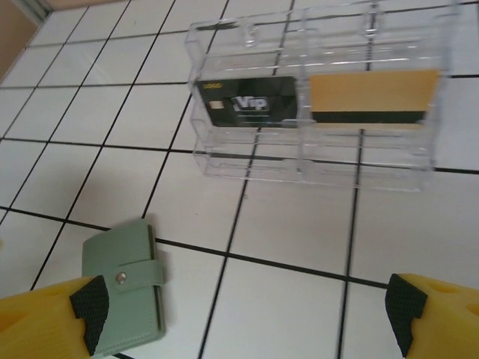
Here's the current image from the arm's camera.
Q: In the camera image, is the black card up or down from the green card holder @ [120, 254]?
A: up
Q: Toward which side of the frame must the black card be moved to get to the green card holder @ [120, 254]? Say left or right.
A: left
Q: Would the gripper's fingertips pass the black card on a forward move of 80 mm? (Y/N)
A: N.
